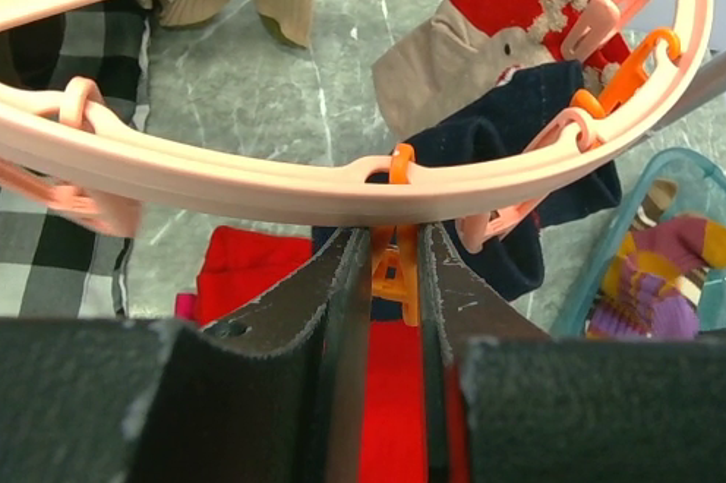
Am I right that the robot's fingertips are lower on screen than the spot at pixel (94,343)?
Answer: No.
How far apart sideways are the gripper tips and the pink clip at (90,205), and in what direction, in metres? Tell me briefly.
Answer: 0.072 m to the left, more or less.
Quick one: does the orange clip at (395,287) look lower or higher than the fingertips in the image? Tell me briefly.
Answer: The orange clip at (395,287) is lower in the image.
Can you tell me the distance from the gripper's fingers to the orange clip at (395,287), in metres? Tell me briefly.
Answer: My estimate: 0.016 m.
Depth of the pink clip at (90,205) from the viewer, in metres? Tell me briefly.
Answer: Approximately 0.134 m.
